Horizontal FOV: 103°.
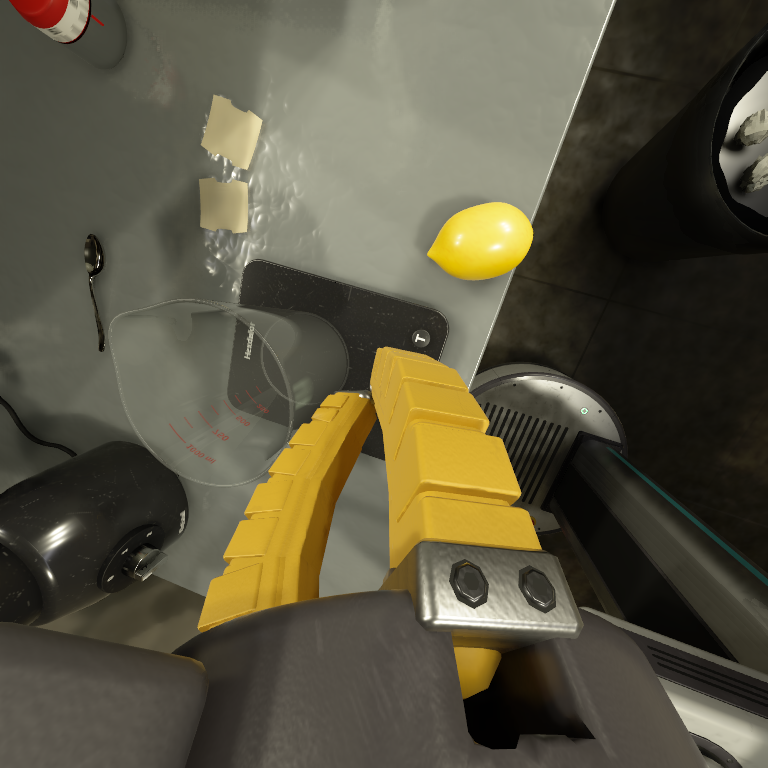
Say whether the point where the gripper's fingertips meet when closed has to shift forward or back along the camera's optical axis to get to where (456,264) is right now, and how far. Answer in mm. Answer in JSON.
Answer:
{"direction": "forward", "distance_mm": 107}

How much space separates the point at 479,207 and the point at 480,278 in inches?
2.08

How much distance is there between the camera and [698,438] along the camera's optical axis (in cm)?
108.9

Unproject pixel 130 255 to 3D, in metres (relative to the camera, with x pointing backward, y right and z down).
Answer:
(-0.352, -0.292, -0.148)

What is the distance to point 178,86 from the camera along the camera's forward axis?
0.298 metres

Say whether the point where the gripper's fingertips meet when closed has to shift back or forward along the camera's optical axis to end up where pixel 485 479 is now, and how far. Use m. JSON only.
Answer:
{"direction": "back", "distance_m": 0.093}

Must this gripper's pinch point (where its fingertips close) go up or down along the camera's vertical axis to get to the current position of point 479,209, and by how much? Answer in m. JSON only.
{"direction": "up", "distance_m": 0.141}

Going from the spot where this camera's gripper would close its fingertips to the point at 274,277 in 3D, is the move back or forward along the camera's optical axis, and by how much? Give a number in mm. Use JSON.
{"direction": "forward", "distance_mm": 167}

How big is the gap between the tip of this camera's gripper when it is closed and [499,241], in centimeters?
16.9

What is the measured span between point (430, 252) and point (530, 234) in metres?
0.078

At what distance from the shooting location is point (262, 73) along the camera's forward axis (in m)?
0.282

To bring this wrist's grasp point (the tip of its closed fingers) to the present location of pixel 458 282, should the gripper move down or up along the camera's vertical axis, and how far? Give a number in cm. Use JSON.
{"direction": "up", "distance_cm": 10.4}

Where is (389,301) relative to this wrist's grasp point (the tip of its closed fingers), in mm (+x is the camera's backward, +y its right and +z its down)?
(-152, 6, -86)

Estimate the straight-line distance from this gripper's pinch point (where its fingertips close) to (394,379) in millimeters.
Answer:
64

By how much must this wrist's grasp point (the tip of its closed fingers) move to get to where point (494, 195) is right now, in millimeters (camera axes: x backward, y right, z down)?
(-130, 99, -174)

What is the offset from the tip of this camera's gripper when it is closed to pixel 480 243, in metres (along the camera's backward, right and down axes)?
(-0.091, 0.074, -0.113)

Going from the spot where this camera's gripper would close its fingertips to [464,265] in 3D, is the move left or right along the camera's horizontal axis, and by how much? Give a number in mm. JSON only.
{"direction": "right", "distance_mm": 65}

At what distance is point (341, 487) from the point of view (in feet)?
0.368

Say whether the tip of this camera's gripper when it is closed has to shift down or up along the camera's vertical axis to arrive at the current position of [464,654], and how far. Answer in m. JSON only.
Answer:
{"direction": "down", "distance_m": 0.028}
